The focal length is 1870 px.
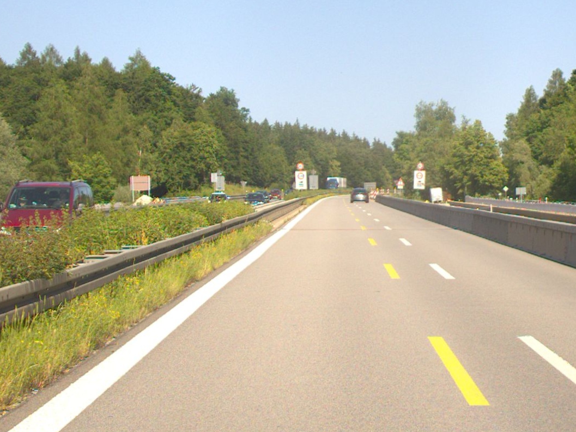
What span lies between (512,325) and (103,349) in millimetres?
5073

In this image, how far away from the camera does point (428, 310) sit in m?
22.3

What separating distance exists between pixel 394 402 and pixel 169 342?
5261 mm

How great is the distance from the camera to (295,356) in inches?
651

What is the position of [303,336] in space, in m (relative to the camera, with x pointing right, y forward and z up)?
(0.16, 18.78, -1.20)

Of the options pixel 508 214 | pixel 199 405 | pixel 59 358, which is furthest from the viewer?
pixel 508 214

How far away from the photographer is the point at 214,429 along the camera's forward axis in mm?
11691

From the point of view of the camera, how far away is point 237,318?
68.1 feet

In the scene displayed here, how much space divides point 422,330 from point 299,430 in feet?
26.0

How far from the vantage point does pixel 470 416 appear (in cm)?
1222

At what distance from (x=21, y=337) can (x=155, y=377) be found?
1.33m

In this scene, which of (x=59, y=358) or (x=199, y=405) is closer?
(x=199, y=405)

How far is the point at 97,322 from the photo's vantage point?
54.7 feet

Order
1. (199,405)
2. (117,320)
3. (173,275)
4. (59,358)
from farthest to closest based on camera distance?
(173,275), (117,320), (59,358), (199,405)

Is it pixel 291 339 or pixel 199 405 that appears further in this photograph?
pixel 291 339

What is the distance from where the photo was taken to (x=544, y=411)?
40.9 feet

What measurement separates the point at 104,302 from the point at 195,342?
1.58m

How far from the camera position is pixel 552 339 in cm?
1832

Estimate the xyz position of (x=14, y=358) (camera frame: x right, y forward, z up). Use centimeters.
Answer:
(-193, 1326, -100)

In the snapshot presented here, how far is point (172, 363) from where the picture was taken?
15.9 meters

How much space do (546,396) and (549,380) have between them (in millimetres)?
1135

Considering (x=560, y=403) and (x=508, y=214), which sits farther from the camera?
(x=508, y=214)

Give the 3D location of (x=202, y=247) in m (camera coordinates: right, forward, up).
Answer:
(-1.44, 31.68, -0.52)
